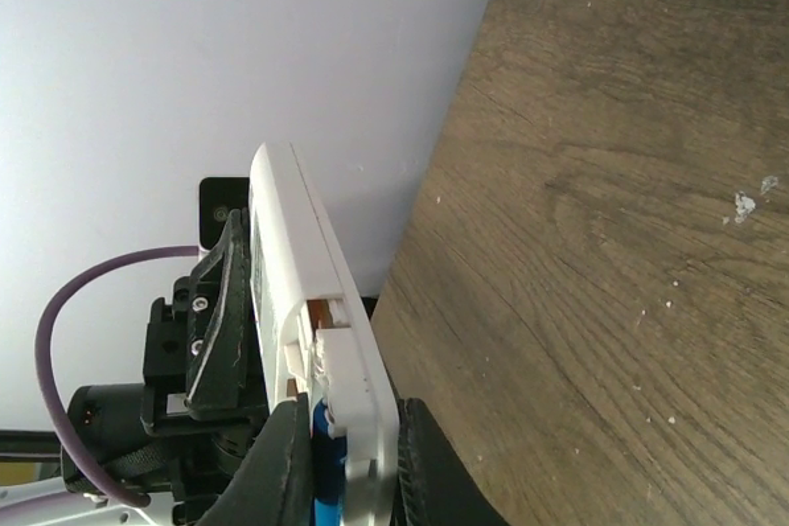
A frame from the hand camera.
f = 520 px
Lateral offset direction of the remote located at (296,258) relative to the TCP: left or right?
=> left
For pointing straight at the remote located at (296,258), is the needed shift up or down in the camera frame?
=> up
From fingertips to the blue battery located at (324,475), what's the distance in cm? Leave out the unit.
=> 1.5
